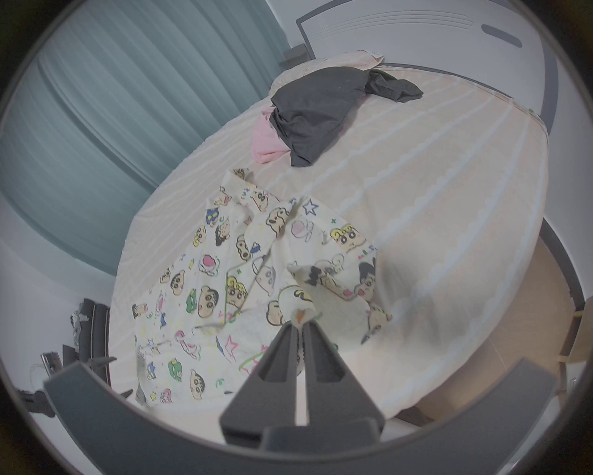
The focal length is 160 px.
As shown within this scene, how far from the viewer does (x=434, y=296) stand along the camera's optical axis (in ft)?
0.434

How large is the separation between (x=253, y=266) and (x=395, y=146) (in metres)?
0.331

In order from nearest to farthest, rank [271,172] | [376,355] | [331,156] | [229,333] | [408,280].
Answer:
[376,355]
[408,280]
[229,333]
[331,156]
[271,172]

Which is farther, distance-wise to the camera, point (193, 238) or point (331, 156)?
point (193, 238)

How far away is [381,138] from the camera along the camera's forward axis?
271 millimetres

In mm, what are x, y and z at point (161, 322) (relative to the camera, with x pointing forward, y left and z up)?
(256, 291, -183)

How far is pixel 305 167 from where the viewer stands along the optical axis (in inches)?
12.29

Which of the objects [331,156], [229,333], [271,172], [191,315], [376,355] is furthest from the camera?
[271,172]

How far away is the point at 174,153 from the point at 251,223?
1.464 metres

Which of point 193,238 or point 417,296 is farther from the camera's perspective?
point 193,238

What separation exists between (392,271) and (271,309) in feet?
0.485

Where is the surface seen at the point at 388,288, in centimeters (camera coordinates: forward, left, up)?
(15.8, -10.2, -5.6)

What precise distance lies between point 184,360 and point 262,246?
0.806 ft

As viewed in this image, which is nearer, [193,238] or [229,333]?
[229,333]

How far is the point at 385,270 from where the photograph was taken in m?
0.168

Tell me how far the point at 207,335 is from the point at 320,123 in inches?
17.76

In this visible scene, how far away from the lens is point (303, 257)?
207mm

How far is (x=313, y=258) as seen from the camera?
7.97 inches

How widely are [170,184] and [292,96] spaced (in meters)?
0.870

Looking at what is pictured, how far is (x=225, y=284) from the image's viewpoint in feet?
0.770

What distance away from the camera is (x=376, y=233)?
0.192 m

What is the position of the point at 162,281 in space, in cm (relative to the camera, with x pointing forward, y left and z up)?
(31.9, 33.3, -10.9)

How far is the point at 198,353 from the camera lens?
0.195 meters
